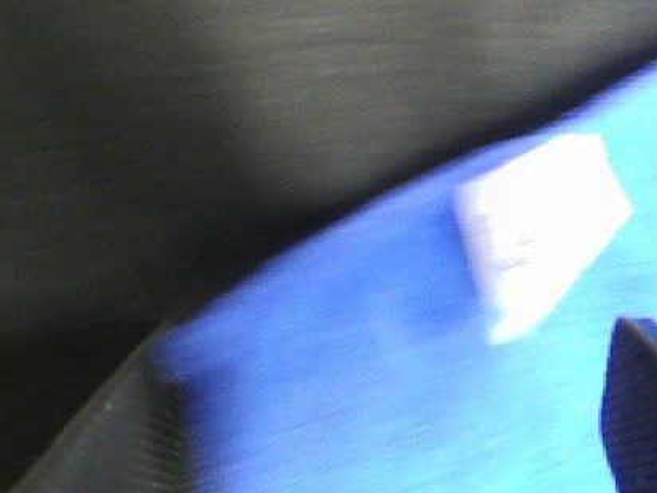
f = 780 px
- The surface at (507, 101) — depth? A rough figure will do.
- Roughly 14 centimeters
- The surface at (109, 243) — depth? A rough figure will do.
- Roughly 12 centimeters
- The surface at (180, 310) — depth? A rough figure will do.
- Roughly 12 centimeters
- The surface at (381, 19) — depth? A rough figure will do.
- Roughly 13 centimeters
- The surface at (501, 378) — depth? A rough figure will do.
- Roughly 15 centimeters
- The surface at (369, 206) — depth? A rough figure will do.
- Roughly 13 centimeters
